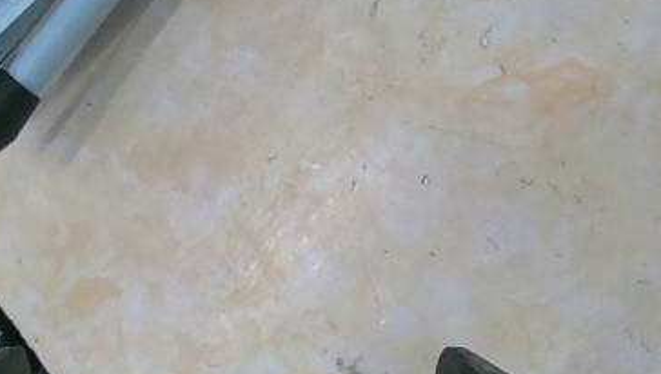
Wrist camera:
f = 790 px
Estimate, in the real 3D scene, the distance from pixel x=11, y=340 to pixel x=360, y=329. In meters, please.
0.134 meters.
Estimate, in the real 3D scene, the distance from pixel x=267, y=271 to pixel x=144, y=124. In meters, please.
0.077 meters.
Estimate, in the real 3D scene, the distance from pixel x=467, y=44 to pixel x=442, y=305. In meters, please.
0.080 meters.
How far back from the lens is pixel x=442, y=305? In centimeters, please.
22.4 centimeters.
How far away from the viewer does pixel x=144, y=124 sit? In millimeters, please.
282 millimeters.
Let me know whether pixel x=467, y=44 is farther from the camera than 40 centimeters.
No.
